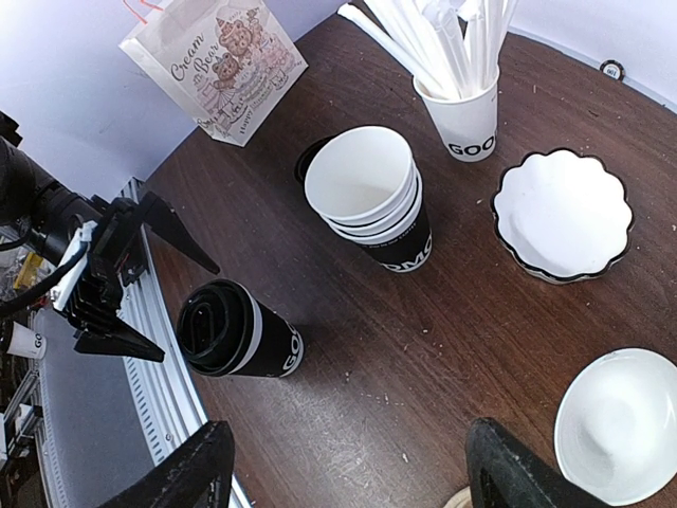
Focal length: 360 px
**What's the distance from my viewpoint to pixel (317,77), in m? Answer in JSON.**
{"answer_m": 0.599}

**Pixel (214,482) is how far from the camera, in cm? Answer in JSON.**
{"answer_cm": 8.0}

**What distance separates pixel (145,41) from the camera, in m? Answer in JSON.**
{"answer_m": 0.388}

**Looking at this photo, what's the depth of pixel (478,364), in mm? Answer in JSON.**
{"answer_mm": 304}

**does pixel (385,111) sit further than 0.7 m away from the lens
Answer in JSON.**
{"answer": false}

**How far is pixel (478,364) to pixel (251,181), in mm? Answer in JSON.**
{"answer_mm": 418}

